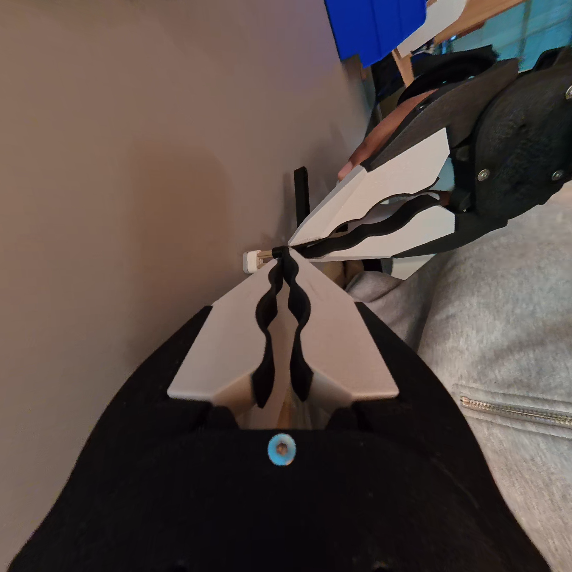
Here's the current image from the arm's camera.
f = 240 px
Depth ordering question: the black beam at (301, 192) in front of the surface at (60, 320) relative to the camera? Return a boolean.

False

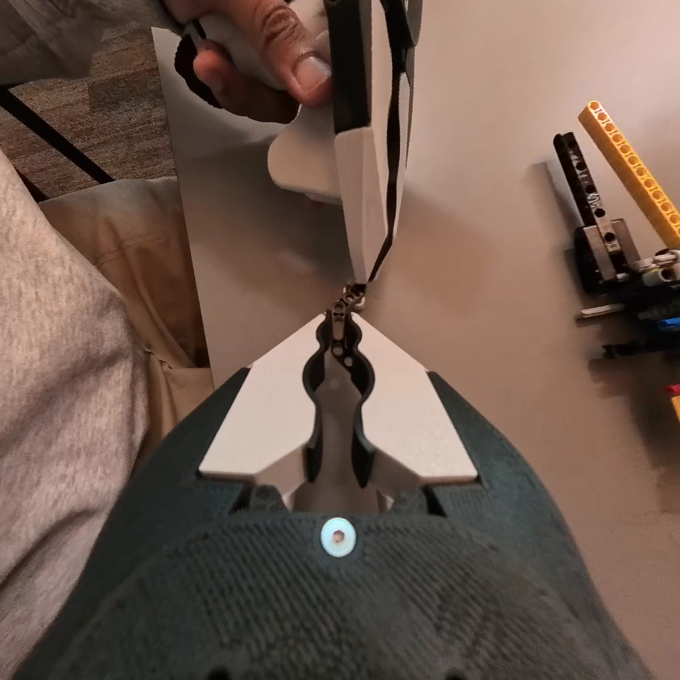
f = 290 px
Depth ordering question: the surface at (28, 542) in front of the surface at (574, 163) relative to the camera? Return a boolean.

True

